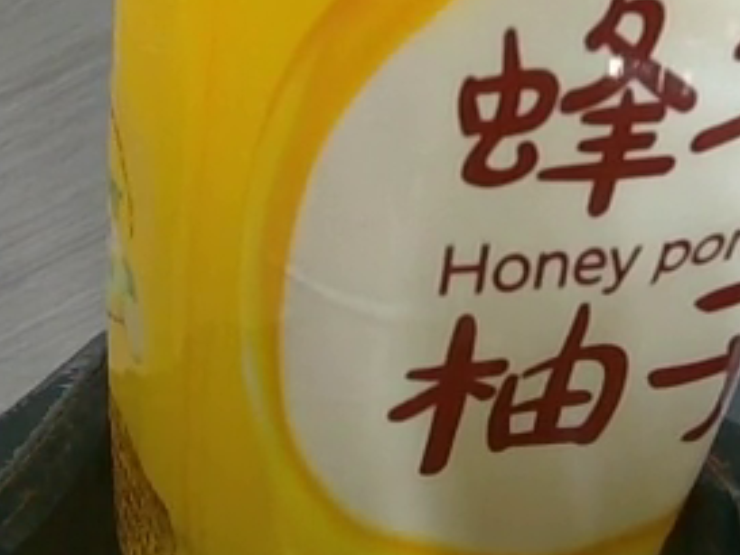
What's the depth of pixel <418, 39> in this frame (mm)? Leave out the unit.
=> 60
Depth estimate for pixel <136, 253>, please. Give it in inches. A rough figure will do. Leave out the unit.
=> 3
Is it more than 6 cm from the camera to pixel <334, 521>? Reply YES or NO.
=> YES
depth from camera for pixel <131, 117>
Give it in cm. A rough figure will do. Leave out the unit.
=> 7
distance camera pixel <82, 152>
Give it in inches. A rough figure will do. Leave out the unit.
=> 16
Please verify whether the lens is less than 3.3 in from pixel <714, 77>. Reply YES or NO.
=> YES
